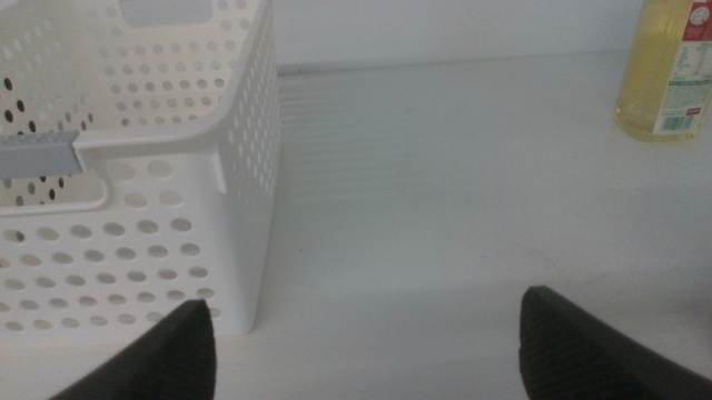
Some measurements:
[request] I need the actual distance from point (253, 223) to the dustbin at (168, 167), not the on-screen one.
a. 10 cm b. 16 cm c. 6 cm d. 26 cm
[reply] a
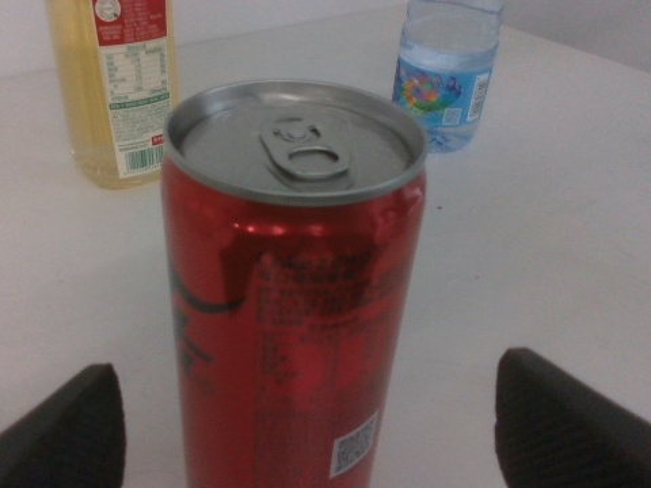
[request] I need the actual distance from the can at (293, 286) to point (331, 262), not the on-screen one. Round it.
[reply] 1 cm
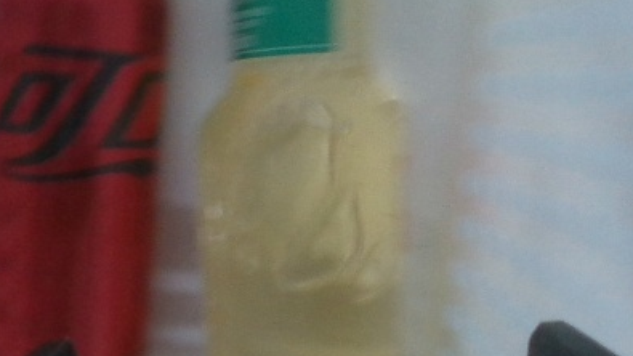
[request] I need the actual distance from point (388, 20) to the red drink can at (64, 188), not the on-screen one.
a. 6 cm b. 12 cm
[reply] b
